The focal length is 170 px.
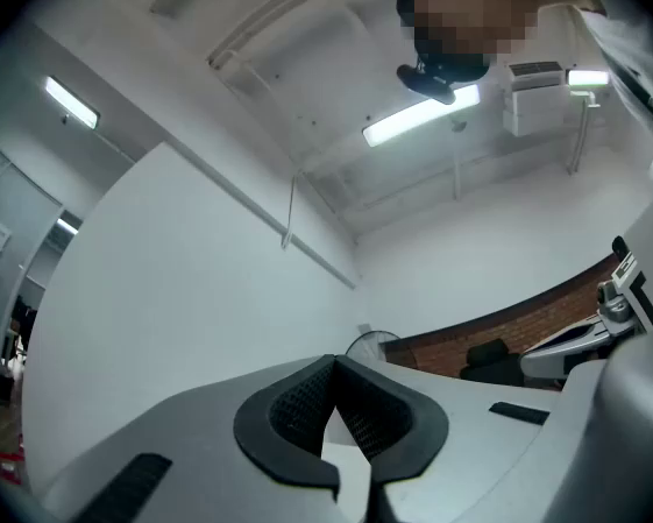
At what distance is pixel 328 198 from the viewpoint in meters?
2.280

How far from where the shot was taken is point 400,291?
2.014m

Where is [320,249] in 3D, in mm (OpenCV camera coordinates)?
(-56, -113, 1693)

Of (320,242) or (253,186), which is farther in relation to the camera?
(320,242)

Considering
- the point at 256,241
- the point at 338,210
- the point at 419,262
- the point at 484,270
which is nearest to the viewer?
the point at 256,241

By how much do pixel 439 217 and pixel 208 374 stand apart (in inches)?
109.09

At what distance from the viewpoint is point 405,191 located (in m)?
2.147

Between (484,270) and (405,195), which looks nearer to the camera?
(484,270)

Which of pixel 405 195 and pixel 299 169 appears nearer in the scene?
pixel 299 169

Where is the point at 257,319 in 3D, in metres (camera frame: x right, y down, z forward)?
(-0.373, 0.314, 0.892)

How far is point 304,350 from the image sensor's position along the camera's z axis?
3.613 feet

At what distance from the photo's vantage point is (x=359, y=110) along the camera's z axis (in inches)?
60.52

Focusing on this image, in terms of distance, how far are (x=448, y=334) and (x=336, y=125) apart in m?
2.605

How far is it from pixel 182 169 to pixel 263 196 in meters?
0.572

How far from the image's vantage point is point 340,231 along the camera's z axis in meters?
2.375

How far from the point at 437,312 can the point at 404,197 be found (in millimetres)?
1532

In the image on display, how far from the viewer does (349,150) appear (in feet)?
5.802

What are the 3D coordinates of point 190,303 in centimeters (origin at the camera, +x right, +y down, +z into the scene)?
(-57.1, 17.1, 62.2)

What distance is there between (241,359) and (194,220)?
2.341 ft

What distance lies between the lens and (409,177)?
204.8 cm

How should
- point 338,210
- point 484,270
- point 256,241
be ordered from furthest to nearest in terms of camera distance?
point 338,210 → point 484,270 → point 256,241

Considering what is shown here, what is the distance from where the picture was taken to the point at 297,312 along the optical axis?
3.892ft

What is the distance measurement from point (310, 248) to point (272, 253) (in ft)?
1.383
